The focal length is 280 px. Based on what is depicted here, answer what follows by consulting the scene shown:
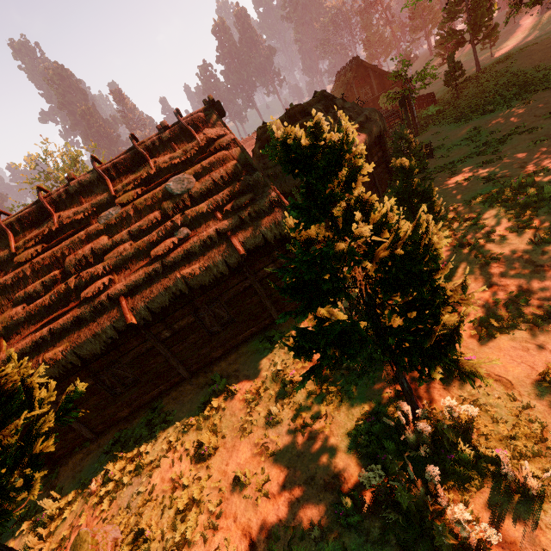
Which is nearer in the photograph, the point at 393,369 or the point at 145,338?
the point at 393,369

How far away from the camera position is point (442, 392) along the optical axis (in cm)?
607

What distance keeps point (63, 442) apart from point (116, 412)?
2.06 meters

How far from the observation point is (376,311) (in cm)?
471

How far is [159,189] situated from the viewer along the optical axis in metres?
9.88

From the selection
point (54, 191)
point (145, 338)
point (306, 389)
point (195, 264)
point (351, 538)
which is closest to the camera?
point (351, 538)

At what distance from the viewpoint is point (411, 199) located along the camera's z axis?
30.6 ft

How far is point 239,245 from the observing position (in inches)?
345

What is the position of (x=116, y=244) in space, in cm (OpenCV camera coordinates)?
(-545, -105, 945)

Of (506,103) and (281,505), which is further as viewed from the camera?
(506,103)

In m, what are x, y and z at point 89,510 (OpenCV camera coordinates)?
(-5.12, 6.44, 7.57)

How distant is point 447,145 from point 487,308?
15586mm

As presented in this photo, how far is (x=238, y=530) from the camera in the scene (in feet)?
18.6

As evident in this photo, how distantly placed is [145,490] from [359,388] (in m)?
6.08

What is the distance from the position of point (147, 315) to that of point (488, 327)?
376 inches

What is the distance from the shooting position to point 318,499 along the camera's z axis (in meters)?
5.46

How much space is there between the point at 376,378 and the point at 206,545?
5127mm

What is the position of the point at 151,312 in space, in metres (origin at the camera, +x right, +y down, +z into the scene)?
(-4.14, 1.23, 9.23)

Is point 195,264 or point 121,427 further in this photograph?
point 121,427

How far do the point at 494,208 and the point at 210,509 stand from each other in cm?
1333

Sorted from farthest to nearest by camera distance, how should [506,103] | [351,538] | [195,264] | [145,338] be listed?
[506,103] → [145,338] → [195,264] → [351,538]

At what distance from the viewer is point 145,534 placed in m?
5.93

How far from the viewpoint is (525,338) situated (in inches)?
244
